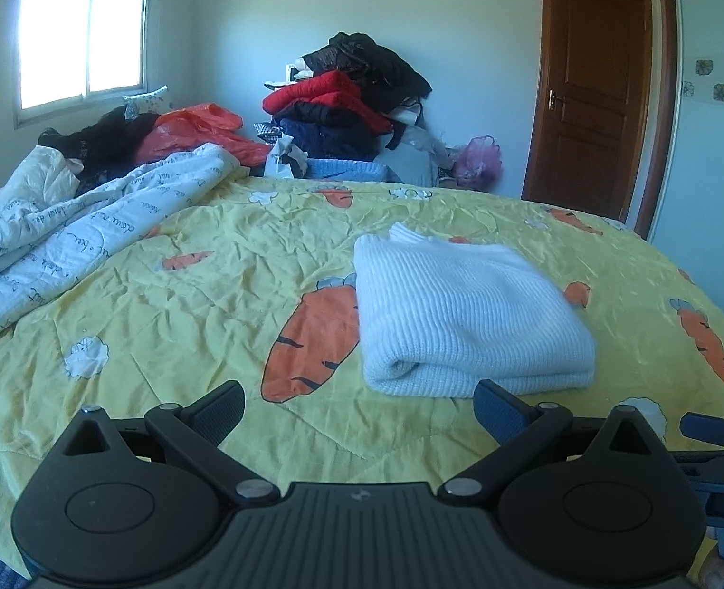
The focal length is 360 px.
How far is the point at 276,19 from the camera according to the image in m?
2.029

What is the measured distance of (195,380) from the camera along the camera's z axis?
29.8cm

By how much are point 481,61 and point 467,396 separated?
2453 mm

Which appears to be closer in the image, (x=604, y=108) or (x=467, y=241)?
(x=467, y=241)

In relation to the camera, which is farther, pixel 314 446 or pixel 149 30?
pixel 149 30

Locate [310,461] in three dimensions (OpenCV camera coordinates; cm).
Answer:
(-3.8, 12.3, 24.1)

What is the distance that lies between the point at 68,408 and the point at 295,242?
1.311ft

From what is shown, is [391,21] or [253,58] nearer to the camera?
[391,21]

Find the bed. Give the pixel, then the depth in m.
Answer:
(184, 315), 0.372 m

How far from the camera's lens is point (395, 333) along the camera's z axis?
27.8cm

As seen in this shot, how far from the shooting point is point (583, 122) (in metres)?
1.931

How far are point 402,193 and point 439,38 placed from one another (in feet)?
6.273

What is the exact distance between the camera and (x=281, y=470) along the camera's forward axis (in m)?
0.230

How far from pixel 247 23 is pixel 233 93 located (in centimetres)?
61.7

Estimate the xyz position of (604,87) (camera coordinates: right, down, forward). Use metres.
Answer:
(1.705, -1.457, 1.746)

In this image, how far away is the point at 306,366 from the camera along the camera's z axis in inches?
12.83

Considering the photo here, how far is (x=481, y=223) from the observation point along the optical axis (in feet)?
2.222

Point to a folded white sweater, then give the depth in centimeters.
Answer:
(464, 315), 29.9 centimeters

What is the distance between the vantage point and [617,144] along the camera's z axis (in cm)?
192.1
